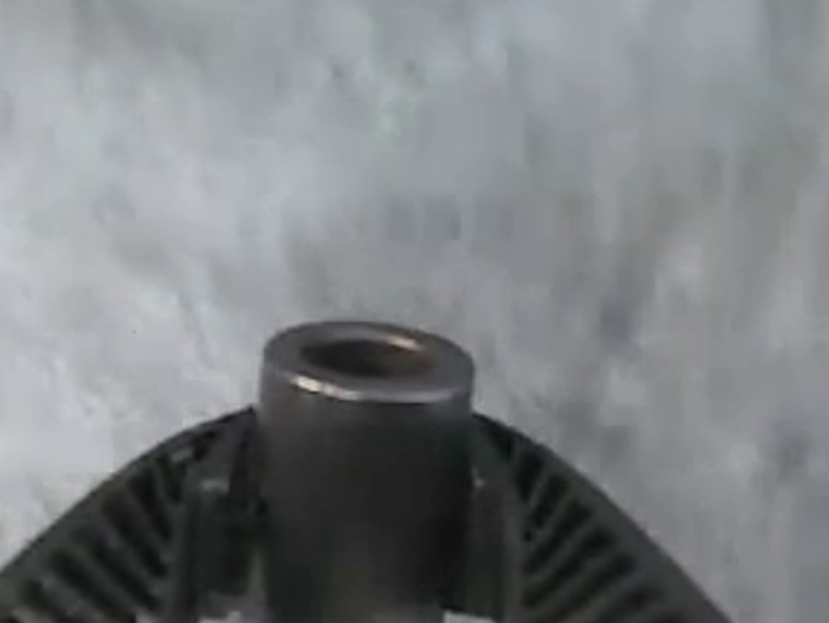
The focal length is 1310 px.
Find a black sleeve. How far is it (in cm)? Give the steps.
Location: (355, 549)
Edge pixels: (257, 539), (475, 545)
Apparent span = √((475 - 257)² + (545 - 539)²) = 218 px
Actual span ≈ 2.0 cm
Distance = focal length × actual span / apparent span = 1310 × 2.0 / 218 = 12.0 cm
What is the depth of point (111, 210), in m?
0.137
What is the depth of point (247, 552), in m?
0.117
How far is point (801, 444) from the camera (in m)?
0.142
